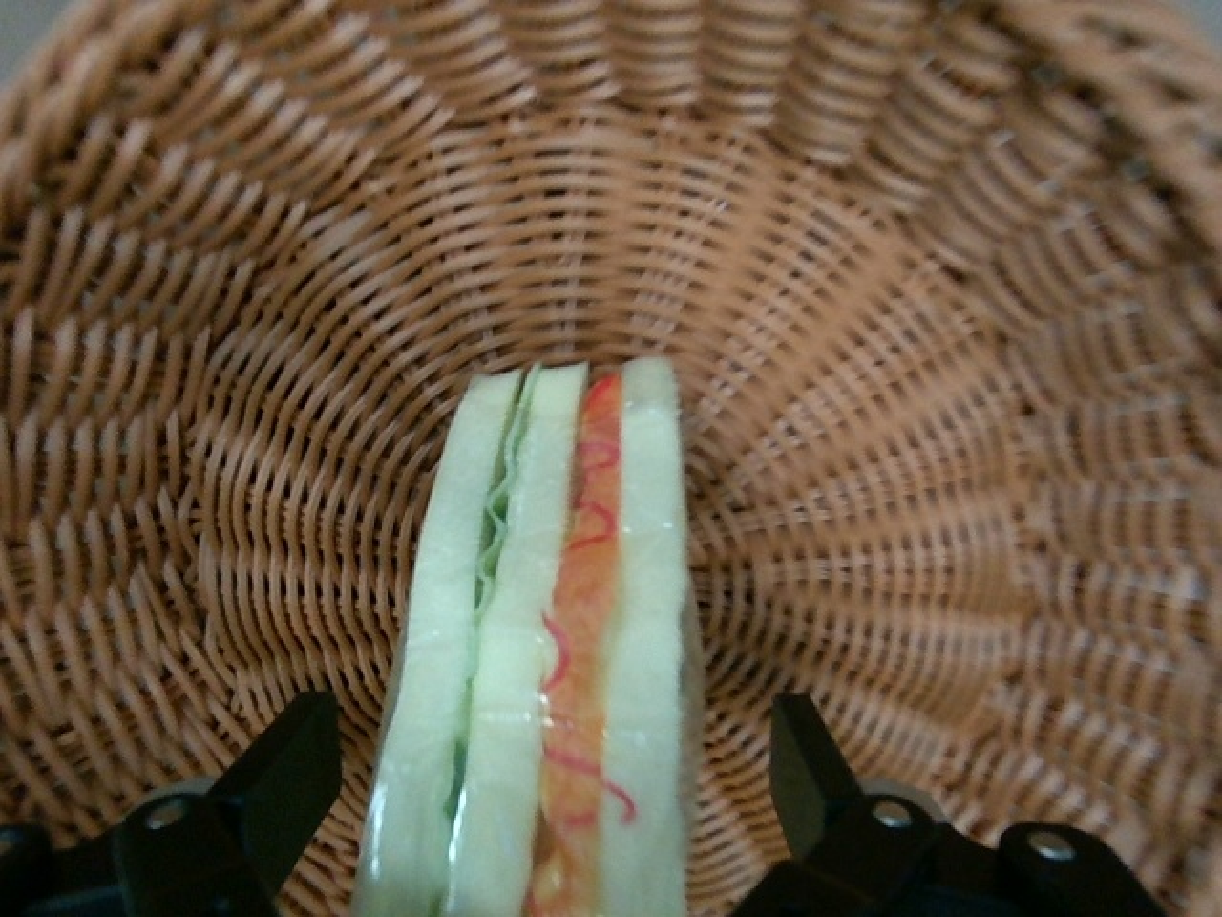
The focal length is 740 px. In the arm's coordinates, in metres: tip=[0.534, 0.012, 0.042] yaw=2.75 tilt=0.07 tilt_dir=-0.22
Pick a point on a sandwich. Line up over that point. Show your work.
Sandwich: at (554, 648)
Spot straight below the gripper: (561, 705)
Gap right in the picture ~ 0.004 m
Gap up in the picture ~ 0.029 m
Picture right, in the arm's axes = (cos(yaw), sin(yaw)) = (cos(2.75), sin(2.75)) = (-0.924, 0.382)
Picture up, in the arm's axes = (-sin(yaw), cos(yaw)) = (-0.382, -0.924)
Move = gap right * picture right + gap up * picture up = 0.004 * (-0.924, 0.382) + 0.029 * (-0.382, -0.924) = (-0.015, -0.025) m
Goal = tip + move = (0.534, 0.012) + (-0.015, -0.025) = (0.519, -0.013) m
Distance to move = sqrt((-0.015)**2 + (-0.025)**2) = 0.029 m
Lined up before moving (within 0.02 m)? 0.029 >= 0.02, so no
